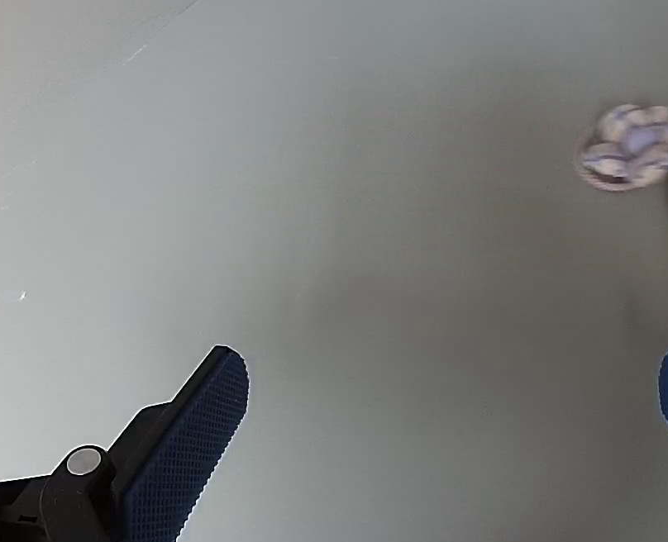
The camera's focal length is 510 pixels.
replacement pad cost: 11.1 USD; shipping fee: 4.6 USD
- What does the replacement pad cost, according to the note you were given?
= 11.1 USD
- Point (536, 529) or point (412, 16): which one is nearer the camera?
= point (536, 529)
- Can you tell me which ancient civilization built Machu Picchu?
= Machu Picchu was built by the Inca civilization.
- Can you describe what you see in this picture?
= A plain grey surface with a small, blurry, pale round object with bluish markings at the upper right, and the dark blue textured pads of my gripper at the lower left and right edge.
